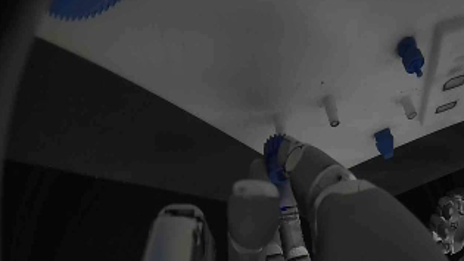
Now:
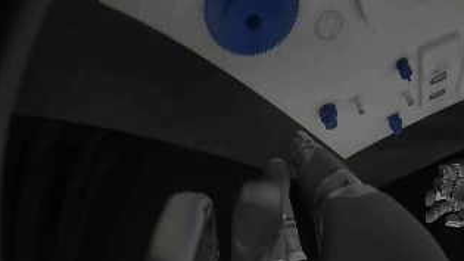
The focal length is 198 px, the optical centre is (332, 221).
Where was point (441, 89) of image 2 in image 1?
[452, 100]
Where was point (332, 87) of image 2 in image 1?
[282, 77]
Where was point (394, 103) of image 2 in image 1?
[385, 114]
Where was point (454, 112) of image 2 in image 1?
[455, 133]
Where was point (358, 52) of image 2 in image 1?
[331, 7]
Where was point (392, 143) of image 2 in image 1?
[376, 167]
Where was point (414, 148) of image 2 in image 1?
[401, 171]
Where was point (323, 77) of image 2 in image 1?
[263, 55]
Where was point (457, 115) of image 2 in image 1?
[457, 136]
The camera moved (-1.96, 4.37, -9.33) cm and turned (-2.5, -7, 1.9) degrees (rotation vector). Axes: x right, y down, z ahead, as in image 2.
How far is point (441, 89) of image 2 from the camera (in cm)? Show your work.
Match in image 1: (452, 100)
Lens distortion: too large to triangulate
Depth: about 24.1 cm
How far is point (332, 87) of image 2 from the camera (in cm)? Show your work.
Match in image 1: (282, 77)
Lens distortion: too large to triangulate
Depth: about 20.1 cm
